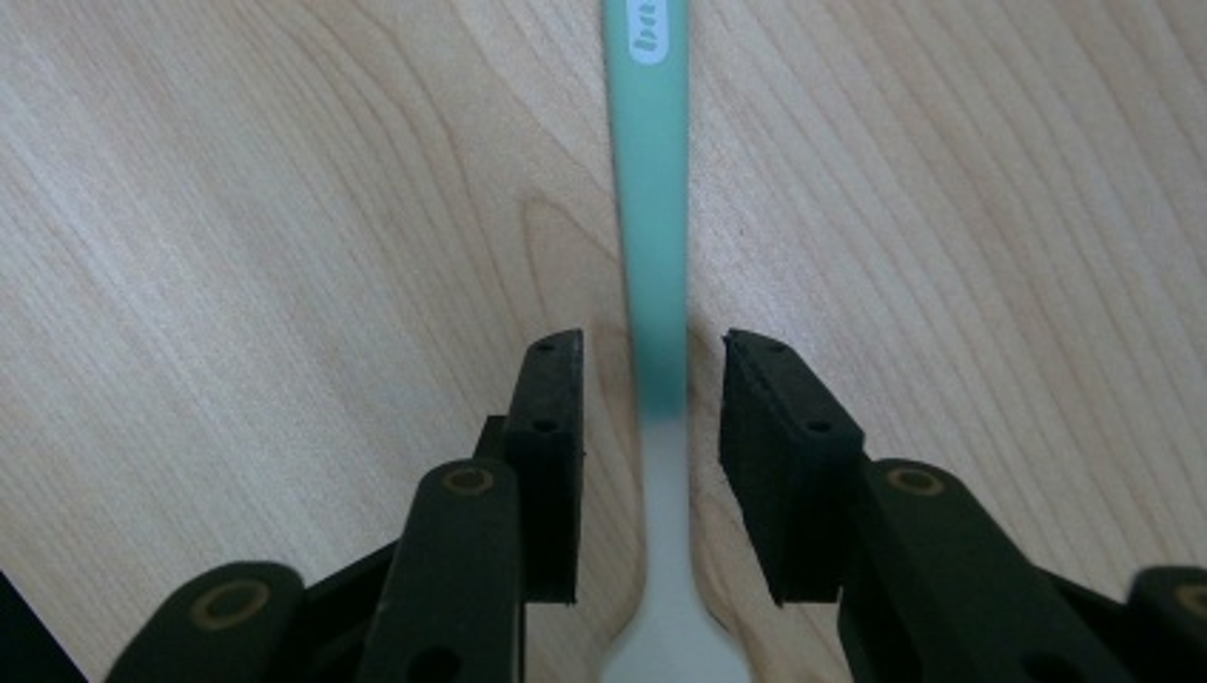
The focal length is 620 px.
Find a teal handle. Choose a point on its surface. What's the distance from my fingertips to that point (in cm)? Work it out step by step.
Where the fingertips would meet: at (651, 377), depth ≈ 11.2 cm
Teal handle: at (659, 263), depth ≈ 11.9 cm
Ahead = object depth − fingertip depth = 11.9 − 11.2 = 0.7 cm
Right of the fingertips ≈ 0.2 cm
Down from the fingertips ≈ -2.1 cm
Distance = √(ahead² + right² + down²) = √(0.7² + 0.2² + (-2.1)²) = 2.2 cm
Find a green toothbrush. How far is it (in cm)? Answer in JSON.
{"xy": [673, 647], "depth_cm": 13.1}
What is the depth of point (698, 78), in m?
0.117
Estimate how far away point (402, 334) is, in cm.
12.2
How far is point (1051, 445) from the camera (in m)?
0.128
